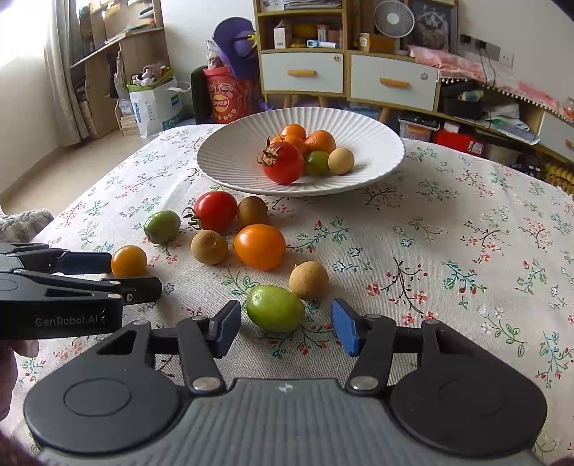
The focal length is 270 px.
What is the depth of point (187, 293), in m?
0.182
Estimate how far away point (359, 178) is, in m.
0.212
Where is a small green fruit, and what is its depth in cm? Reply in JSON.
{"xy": [162, 225], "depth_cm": 21.1}
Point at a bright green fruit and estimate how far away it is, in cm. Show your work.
Pixel: (273, 308)
Edges: (246, 302), (304, 316)
Size in the image = √((304 - 246)² + (316 - 302)²) = 60 px
Actual size ≈ 3.4 cm
Distance from the camera = focal length × actual size / size in the image = 270 × 3.4 / 60 = 15.3 cm
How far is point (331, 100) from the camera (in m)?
1.075
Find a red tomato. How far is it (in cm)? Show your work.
Pixel: (282, 161)
Edges: (263, 151), (303, 173)
Size in the image = √((303 - 263)² + (173 - 151)²) = 46 px
Actual size ≈ 3.9 cm
Distance from the camera = focal length × actual size / size in the image = 270 × 3.9 / 46 = 22.9 cm
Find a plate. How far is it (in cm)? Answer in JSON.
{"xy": [228, 154], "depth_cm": 27.3}
